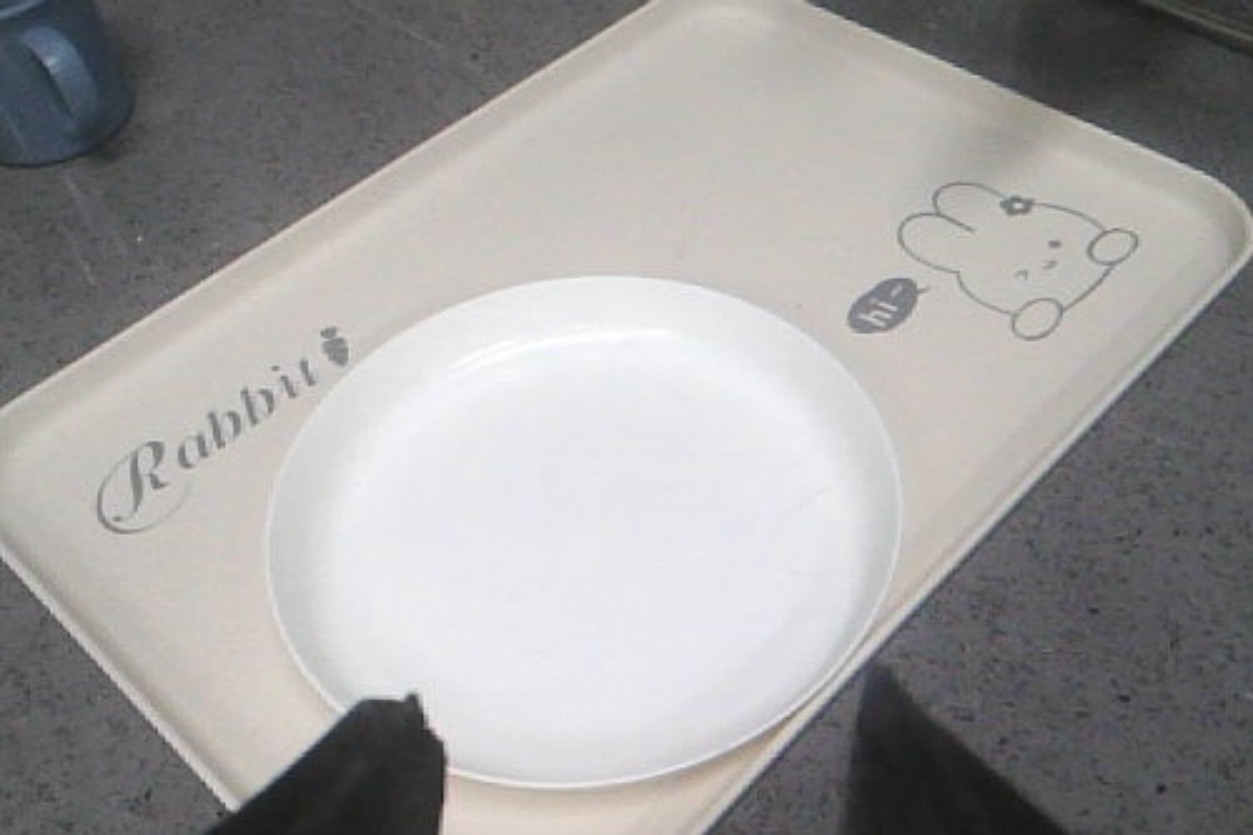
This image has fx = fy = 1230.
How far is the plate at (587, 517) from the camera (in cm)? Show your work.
True span ≈ 18.1 cm
Opposite edges: (269, 532), (898, 532)
Span in the image = 898 - 269 = 629 px
Distance from the camera = focal length * true span / span in the image = 1230 * 18.1 / 629 = 35.4 cm
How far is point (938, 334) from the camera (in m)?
0.415
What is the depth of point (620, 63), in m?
0.519
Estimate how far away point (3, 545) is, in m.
0.370
